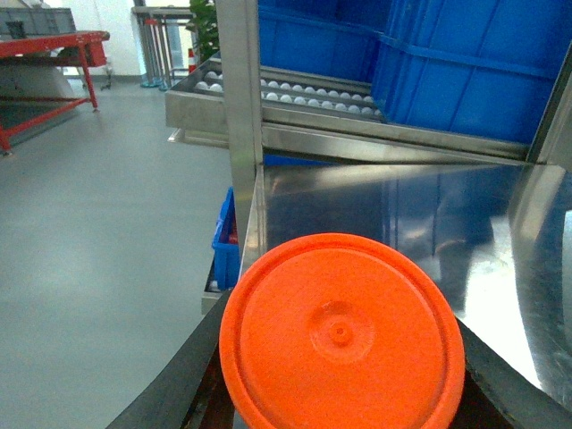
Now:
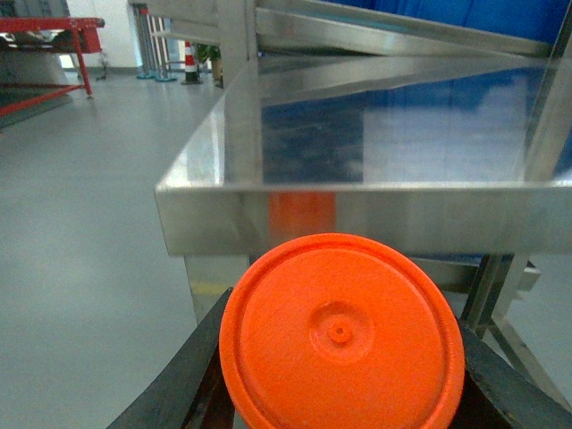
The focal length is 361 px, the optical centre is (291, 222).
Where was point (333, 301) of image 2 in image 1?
moved
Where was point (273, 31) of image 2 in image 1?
[278, 144]
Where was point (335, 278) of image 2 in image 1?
moved
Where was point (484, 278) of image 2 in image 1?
hidden
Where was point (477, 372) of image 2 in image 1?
on the gripper
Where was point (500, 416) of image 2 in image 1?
on the gripper
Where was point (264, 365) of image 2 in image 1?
moved
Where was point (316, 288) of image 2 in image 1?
moved
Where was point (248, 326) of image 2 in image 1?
moved
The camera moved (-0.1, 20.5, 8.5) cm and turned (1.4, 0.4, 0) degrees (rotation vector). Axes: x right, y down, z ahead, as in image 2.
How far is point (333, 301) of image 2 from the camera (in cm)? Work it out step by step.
In image 1: it moved, so can't triangulate
Estimated depth ~ 6.8 cm
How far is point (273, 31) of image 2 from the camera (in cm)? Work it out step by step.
In image 1: (278, 144)
Lens distortion: small
Without the rotation = (278, 144) rotated by (-1.4, -0.4, 0) degrees = (276, 153)
Shift in y = 153 - 31 = 122 px
Pixels from centre = 153 - 222 = -69 px
Depth = (focal length * move down - pixels from centre * move ahead) / shift = (361 * 20.5 - (-69) * 8.5) / 122 = (7400.5 - (-586.5)) / 122 = 7987 / 122 = 65.5 cm
